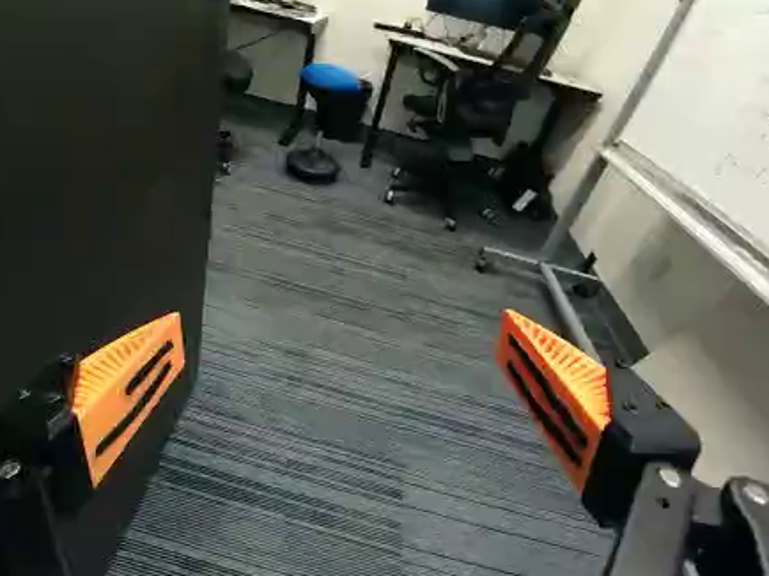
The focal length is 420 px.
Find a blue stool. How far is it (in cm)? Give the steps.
Location: (341, 94)
Opposite edges: (304, 179), (341, 66)
Size in pixels = sqrt((341 - 304)^2 + (179 - 66)^2) = 119 px
True size: about 63.0 cm
Distance = focal length * true size / size in pixels = 420 * 63.0 / 119 = 222.4 cm
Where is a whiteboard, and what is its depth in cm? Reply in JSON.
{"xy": [759, 114], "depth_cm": 100.8}
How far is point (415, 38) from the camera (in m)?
2.625
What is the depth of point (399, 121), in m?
3.172
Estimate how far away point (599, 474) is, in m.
0.114
